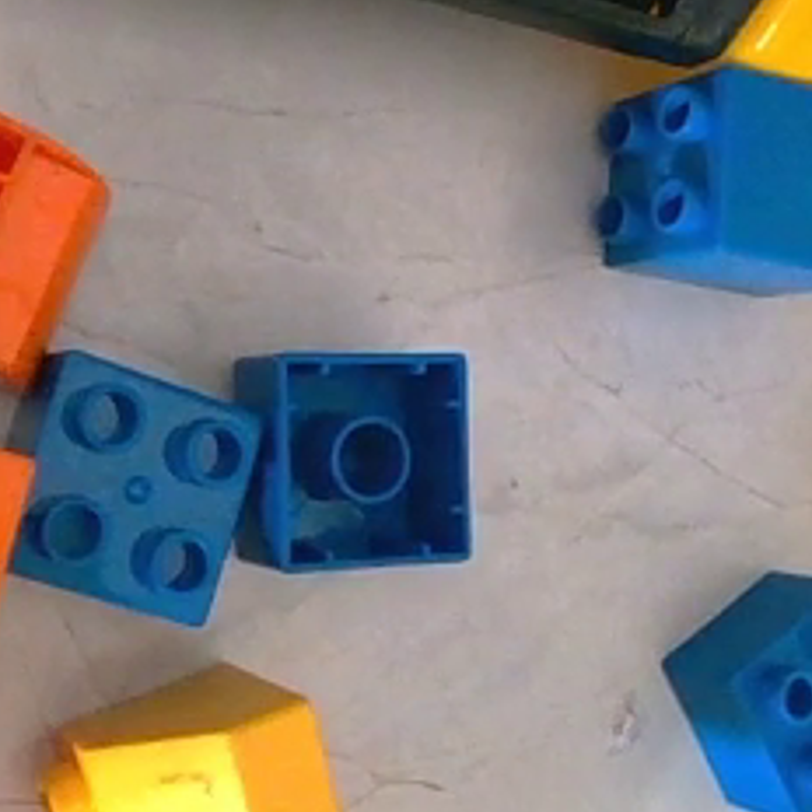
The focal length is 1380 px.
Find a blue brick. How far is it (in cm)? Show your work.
Pixel: (365, 456)
Endpoints: (351, 353), (356, 567)
Apparent size = sqrt((356 - 351)^2 + (567 - 353)^2) = 214 px
Actual size: about 3.2 cm
Distance from the camera = focal length * actual size / apparent size = 1380 * 3.2 / 214 = 20.6 cm
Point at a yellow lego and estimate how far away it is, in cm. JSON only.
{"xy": [201, 785], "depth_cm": 18.4}
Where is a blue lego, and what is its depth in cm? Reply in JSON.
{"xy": [754, 183], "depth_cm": 22.7}
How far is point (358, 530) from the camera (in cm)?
20.9
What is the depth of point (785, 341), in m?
0.27
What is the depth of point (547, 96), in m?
0.25
